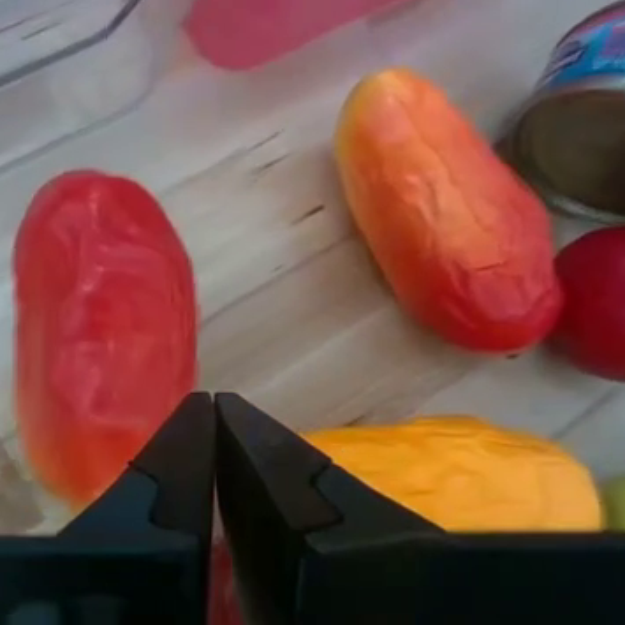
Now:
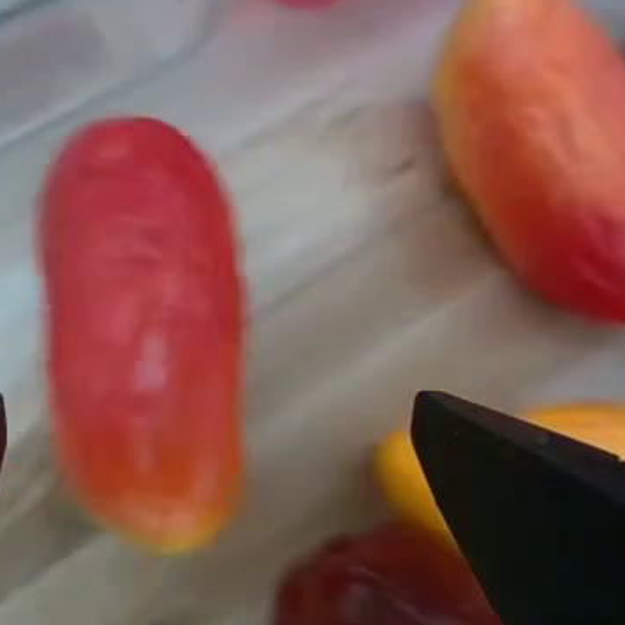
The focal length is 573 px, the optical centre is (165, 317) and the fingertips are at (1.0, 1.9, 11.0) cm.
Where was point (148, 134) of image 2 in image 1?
[113, 187]
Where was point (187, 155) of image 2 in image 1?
[146, 204]
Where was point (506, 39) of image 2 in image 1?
[389, 118]
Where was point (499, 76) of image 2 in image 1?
[384, 147]
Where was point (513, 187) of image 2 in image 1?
[394, 236]
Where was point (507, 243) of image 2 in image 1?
[394, 281]
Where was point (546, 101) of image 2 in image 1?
[419, 170]
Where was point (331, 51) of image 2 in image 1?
[257, 107]
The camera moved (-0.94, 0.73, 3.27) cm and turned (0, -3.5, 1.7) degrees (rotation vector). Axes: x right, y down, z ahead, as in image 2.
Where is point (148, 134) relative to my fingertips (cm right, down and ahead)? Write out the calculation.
Same point in image 1: (113, 187)
Lens distortion: small
Without the rotation = (113, 187) rotated by (0, 3.5, -1.7) degrees = (144, 189)
Parallax in y = 189 − 134 = 55 px
Pixels from centre = 189 − 317 = -128 px
Depth = (focal length × move down − pixels from centre × move ahead) ÷ parallax = (573 × 0.73 − (-128) × 3.27) ÷ 55 = (418.29 − (-418.56)) ÷ 55 = 836.85 ÷ 55 = 15.2 cm
Right of the camera = (x − centre x) × depth ÷ focal length = (148 − 165) × 15.2 ÷ 573 = -0.5 cm
Down from the camera = (y − centre y) × depth ÷ focal length = (134 − 317) × 15.2 ÷ 573 = -4.9 cm
From the fingertips = (right, down, depth) − fingertips = (-0.5, -4.9, 15.2) − (1.0, 1.9, 11.0) = (-1.5, -6.8, 4.2) cm
Between the fingers? no
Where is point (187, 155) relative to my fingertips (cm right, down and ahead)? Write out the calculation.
Same point in image 1: (146, 204)
Lens distortion: small
Without the rotation = (146, 204) rotated by (0, 3.5, -1.7) degrees = (178, 204)
Parallax in y = 204 − 155 = 49 px
Pixels from centre = 204 − 317 = -113 px
Depth = (focal length × move down − pixels from centre × move ahead) ÷ parallax = (573 × 0.73 − (-113) × 3.27) ÷ 49 = (418.29 − (-369.51)) ÷ 49 = 787.8 ÷ 49 = 16.1 cm
Right of the camera = (x − centre x) × depth ÷ focal length = (187 − 165) × 16.1 ÷ 573 = 0.6 cm
Down from the camera = (y − centre y) × depth ÷ focal length = (155 − 317) × 16.1 ÷ 573 = -4.6 cm
From the fingertips = (right, down, depth) − fingertips = (0.6, -4.6, 16.1) − (1.0, 1.9, 11.0) = (-0.4, -6.5, 5.1) cm
Between the fingers? no
